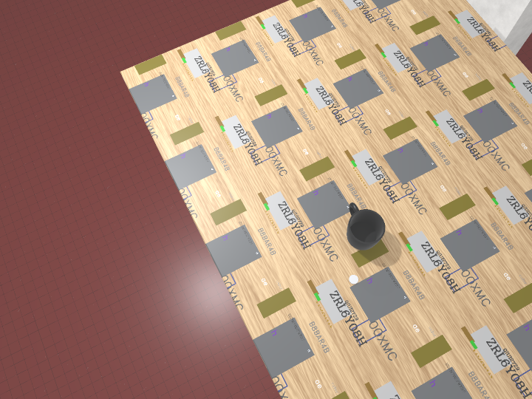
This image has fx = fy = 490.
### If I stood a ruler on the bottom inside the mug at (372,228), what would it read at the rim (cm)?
~5.4 cm

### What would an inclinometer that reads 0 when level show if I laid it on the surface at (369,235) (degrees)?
~0°

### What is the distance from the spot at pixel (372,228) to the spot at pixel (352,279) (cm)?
~11.7 cm

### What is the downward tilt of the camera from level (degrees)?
~68°

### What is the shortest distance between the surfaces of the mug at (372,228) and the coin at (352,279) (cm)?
~5.4 cm

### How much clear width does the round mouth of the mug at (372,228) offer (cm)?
~6.6 cm

